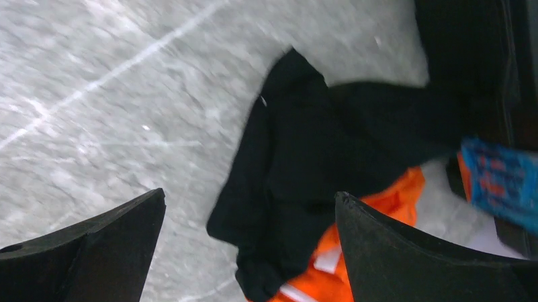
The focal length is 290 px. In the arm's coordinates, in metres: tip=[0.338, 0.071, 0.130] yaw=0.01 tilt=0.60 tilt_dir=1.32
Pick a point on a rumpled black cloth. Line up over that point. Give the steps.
Rumpled black cloth: pixel (304, 154)
Going straight down, the gripper lands at: (229, 142)
Gap right in the image ~ 0.051 m
Gap up in the image ~ 0.001 m
Image right, in the arm's axes = (cos(yaw), sin(yaw)) = (cos(0.01), sin(0.01)) = (1.000, 0.010)
Image up, in the arm's axes = (-sin(yaw), cos(yaw)) = (-0.010, 1.000)
Move = gap right * image right + gap up * image up = 0.051 * (1.000, 0.010) + 0.001 * (-0.010, 1.000) = (0.051, 0.002) m
New position = tip + move = (0.338, 0.071) + (0.051, 0.002) = (0.389, 0.073) m
Distance to move = sqrt(0.051**2 + 0.002**2) = 0.051 m
Already lined up (within 0.02 m)? 0.051 >= 0.02, so no
